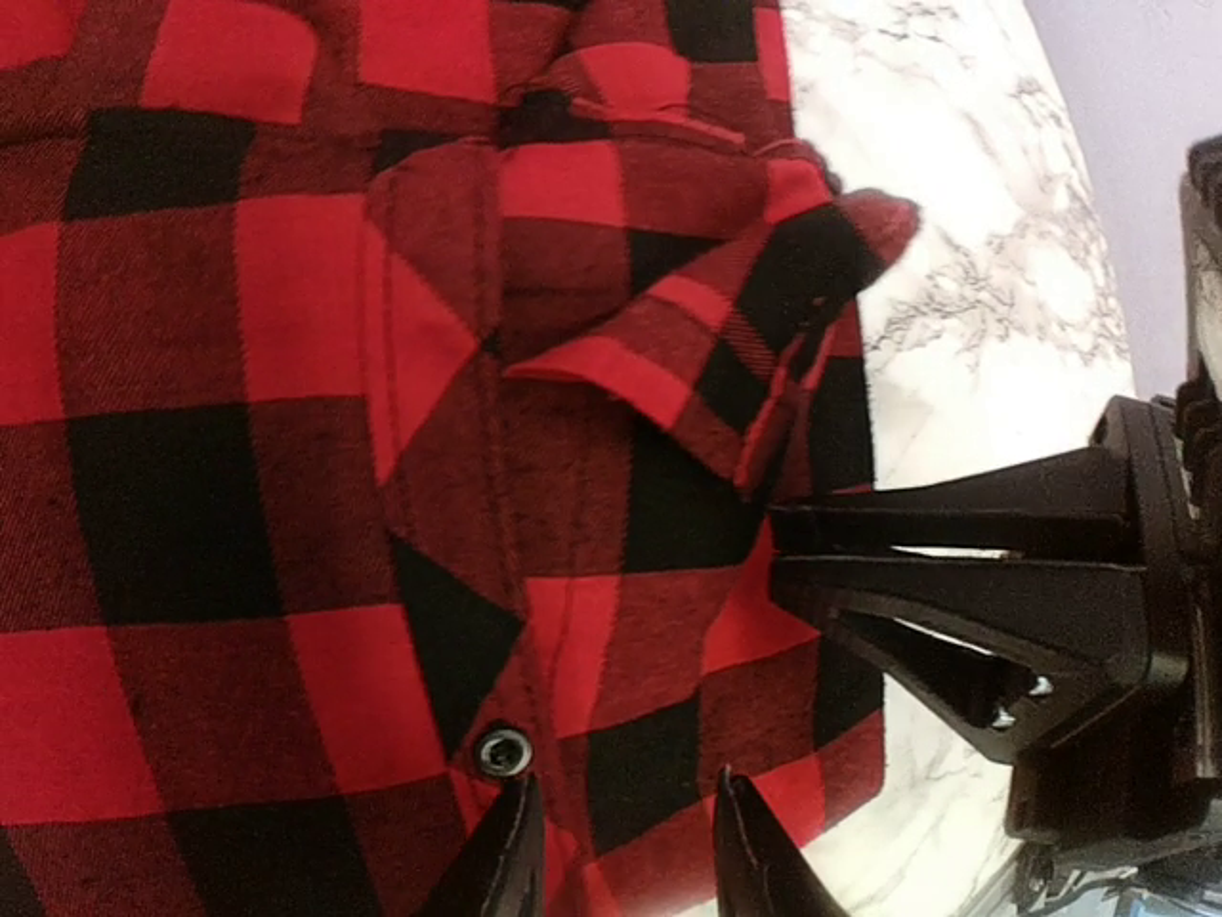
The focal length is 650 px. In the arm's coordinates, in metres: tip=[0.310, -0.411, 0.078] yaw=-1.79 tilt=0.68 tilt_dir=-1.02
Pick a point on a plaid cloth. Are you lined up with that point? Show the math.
Plaid cloth: at (430, 335)
Going straight down, the gripper lands at: (533, 729)
Gap right in the image ≈ -0.022 m
Gap up in the image ≈ 0.078 m
Image right, in the arm's axes = (cos(yaw), sin(yaw)) = (cos(-1.79), sin(-1.79)) = (-0.217, -0.976)
Image up, in the arm's axes = (-sin(yaw), cos(yaw)) = (0.976, -0.217)
Move = gap right × image right + gap up × image up = -0.022 × (-0.217, -0.976) + 0.078 × (0.976, -0.217) = (0.081, 0.005) m
New position = tip + move = (0.310, -0.411) + (0.081, 0.005) = (0.391, -0.406) m
Distance to move = √(0.081² + 0.005²) = 0.081 m
Lined up (within 0.02 m)? 0.081 ≥ 0.02, so no
